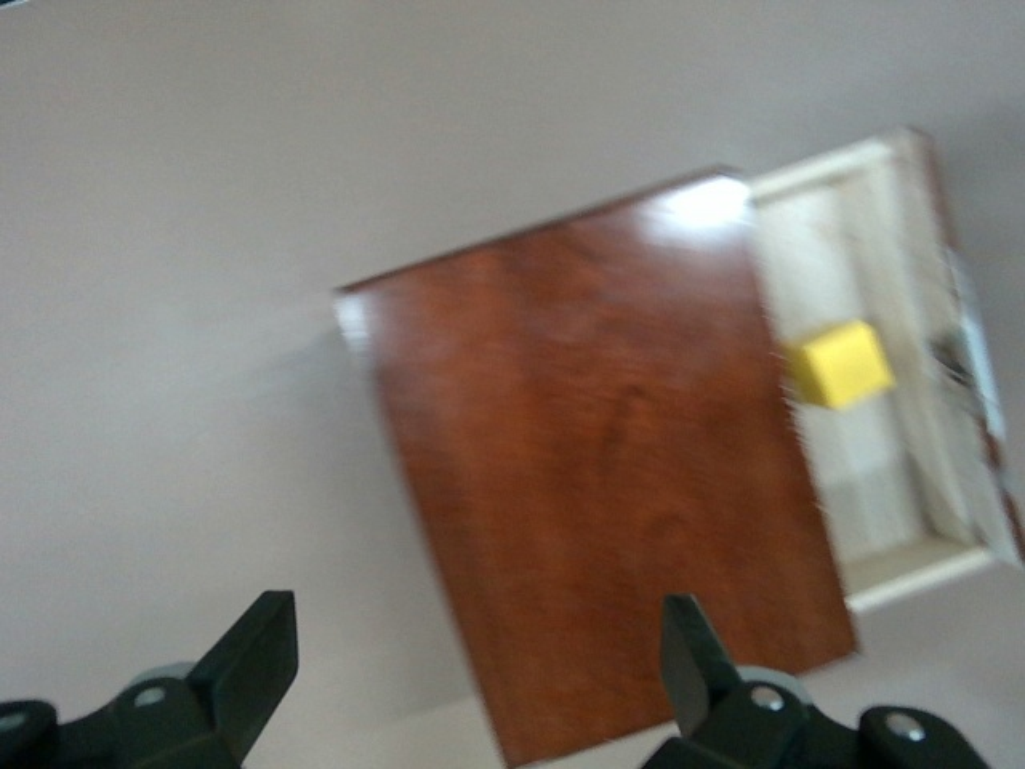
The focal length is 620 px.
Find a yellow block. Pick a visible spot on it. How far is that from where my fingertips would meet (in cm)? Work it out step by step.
Where the fingertips would meet: at (478, 626), depth ≈ 16.4 cm
Yellow block: at (838, 367), depth ≈ 46.0 cm
Forward = object depth - fingertip depth = 46.0 - 16.4 = 29.6 cm
Right of the fingertips ≈ 24.9 cm
Down from the fingertips ≈ -8.0 cm
Total distance = √(forward² + right² + down²) = √(29.6² + 24.9² + (-8.0)²) = 39.5 cm
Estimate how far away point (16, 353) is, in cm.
58.9
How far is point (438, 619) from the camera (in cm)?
63.1
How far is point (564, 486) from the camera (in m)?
0.403
